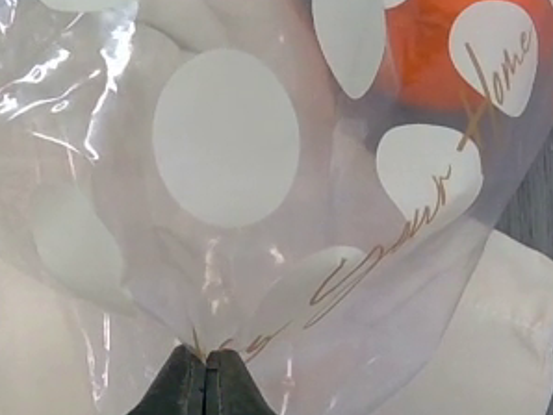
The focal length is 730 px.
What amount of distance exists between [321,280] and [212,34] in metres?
0.050

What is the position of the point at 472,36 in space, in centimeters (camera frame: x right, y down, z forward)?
(4.5, -3.9, 17.7)

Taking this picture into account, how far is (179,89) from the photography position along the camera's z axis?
118 mm

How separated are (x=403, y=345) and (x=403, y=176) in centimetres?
8.9

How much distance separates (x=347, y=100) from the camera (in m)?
0.143

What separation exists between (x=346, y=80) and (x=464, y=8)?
5.4cm

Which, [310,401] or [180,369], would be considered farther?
[310,401]

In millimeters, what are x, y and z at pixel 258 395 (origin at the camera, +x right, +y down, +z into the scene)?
(-3, 30, 112)

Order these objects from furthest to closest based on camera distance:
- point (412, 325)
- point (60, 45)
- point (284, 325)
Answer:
point (412, 325), point (284, 325), point (60, 45)

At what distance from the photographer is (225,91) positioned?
121 mm

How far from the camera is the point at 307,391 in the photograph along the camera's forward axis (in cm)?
21.0

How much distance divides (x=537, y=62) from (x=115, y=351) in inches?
5.29

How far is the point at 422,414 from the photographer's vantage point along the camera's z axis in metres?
0.232

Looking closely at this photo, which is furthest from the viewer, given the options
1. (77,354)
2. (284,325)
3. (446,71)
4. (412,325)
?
(412,325)

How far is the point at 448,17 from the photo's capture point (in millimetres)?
176

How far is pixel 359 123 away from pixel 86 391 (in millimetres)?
115

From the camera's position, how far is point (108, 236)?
125 millimetres

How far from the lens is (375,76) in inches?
5.93

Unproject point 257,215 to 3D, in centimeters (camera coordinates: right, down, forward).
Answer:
(-0.4, 0.2, 12.8)

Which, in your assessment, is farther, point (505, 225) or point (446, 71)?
point (505, 225)

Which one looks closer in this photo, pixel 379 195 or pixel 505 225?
pixel 379 195

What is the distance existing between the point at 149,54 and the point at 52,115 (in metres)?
0.019

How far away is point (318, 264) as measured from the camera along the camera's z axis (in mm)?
139
